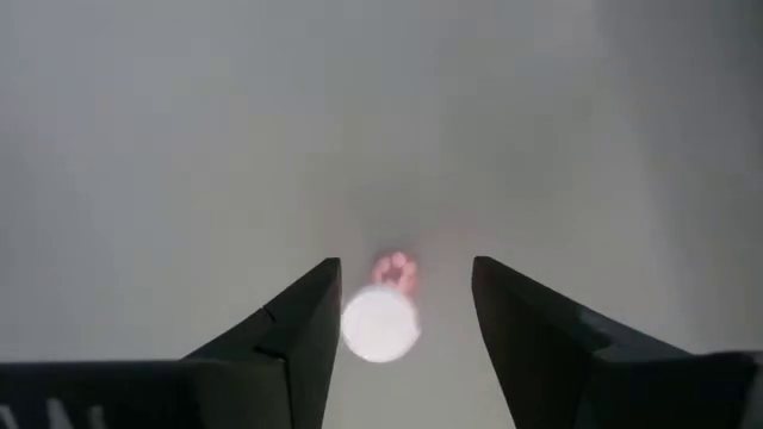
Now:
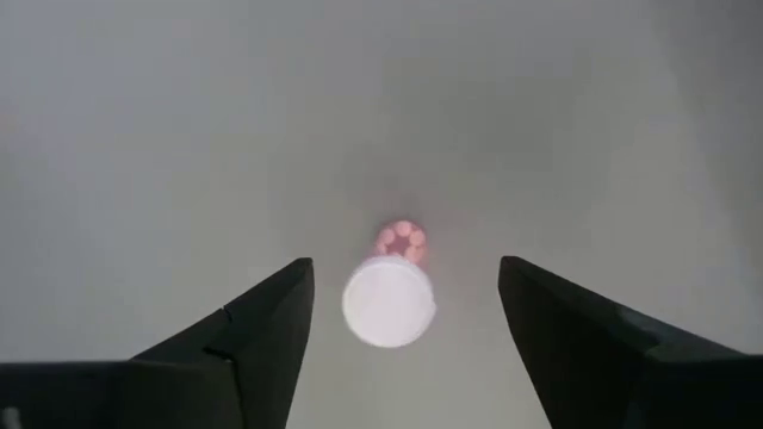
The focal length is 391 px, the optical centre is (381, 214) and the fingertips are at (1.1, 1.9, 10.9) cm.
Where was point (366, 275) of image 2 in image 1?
[362, 302]
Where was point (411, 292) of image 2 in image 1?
[401, 317]
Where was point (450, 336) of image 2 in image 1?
[432, 357]
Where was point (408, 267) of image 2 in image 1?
[399, 295]
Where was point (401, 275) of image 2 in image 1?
[393, 302]
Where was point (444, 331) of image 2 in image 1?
[427, 352]
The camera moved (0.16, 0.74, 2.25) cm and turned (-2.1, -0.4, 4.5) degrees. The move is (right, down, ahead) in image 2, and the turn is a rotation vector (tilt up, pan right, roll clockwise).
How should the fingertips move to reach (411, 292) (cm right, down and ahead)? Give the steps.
Same point in image 1: (401, 317)
Lens distortion: small
Without the rotation = (401, 317) rotated by (2.1, 0.4, -4.5) degrees = (411, 300)
Disparity in y = 300 - 292 = 8 px, too small to triangulate
Depth by eye ~ 10.8 cm
Right of the camera = (x - centre x) * depth / focal length = (411 - 381) * 10.8 / 391 = 0.8 cm
Down from the camera = (y - centre y) * depth / focal length = (292 - 214) * 10.8 / 391 = 2.2 cm
Offset = (right, down, depth) - fingertips = (0.8, 2.2, 10.8) - (1.1, 1.9, 10.9) = (-0.3, 0.3, -0.1) cm
Between the fingers? yes
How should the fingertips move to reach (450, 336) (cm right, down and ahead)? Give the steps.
Same point in image 1: (432, 357)
Lens distortion: small
Without the rotation = (432, 357) rotated by (2.1, 0.4, -4.5) degrees = (445, 337)
Disparity in x = 445 - 450 = -5 px, too small to triangulate
Depth by eye ~ 17.3 cm
Right of the camera = (x - centre x) * depth / focal length = (450 - 381) * 17.3 / 391 = 3.1 cm
Down from the camera = (y - centre y) * depth / focal length = (336 - 214) * 17.3 / 391 = 5.4 cm
Offset = (right, down, depth) - fingertips = (3.1, 5.4, 17.3) - (1.1, 1.9, 10.9) = (2.0, 3.5, 6.4) cm
Between the fingers? no
